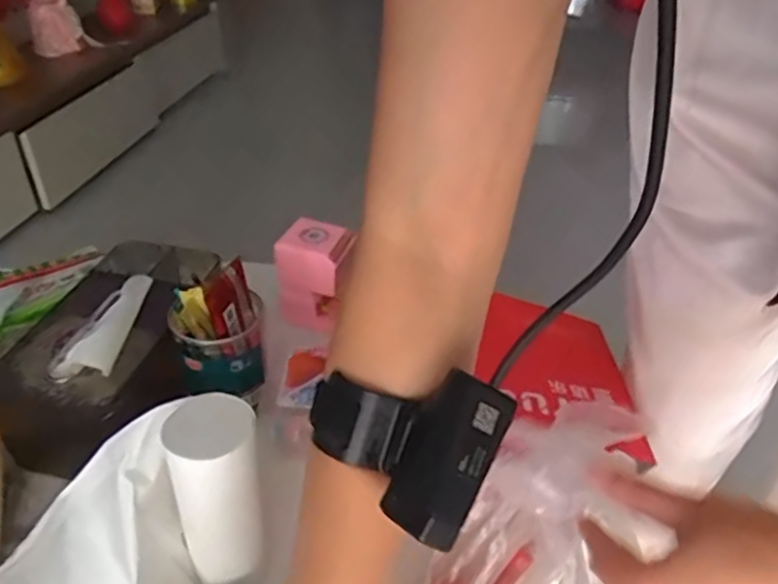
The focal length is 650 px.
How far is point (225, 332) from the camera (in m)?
0.548
